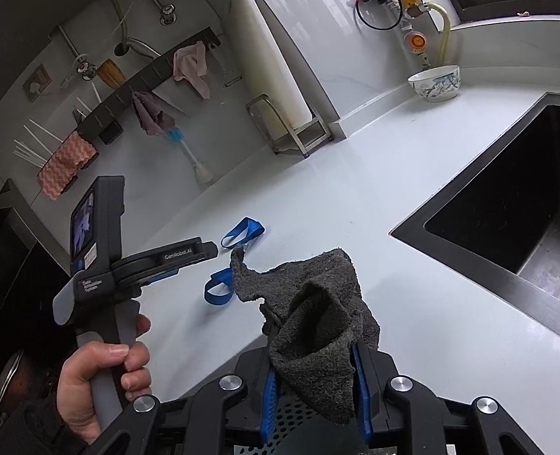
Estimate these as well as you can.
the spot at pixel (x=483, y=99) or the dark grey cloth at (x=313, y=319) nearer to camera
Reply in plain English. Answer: I'd say the dark grey cloth at (x=313, y=319).
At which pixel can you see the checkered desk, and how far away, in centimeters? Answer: This photo doesn't show any checkered desk.
